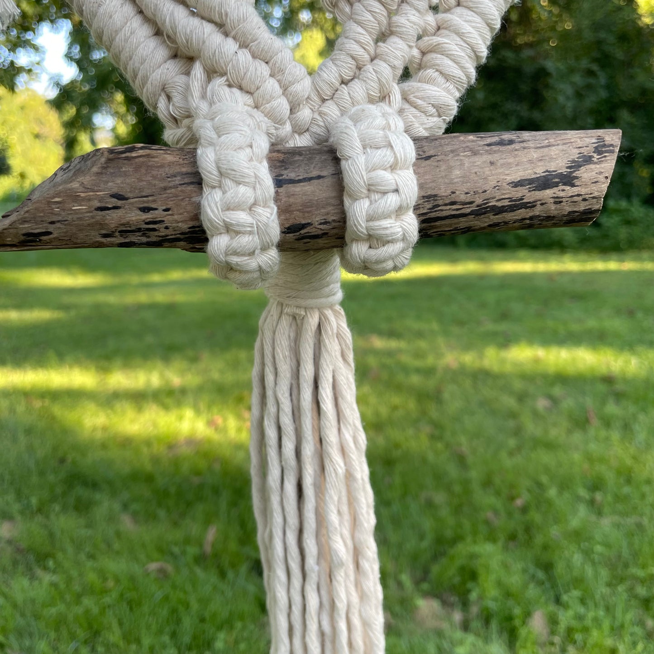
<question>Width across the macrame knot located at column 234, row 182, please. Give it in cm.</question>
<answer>1.9 cm</answer>
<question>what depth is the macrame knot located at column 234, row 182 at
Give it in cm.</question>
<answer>23.8 cm</answer>
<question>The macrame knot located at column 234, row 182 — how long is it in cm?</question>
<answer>6.3 cm</answer>
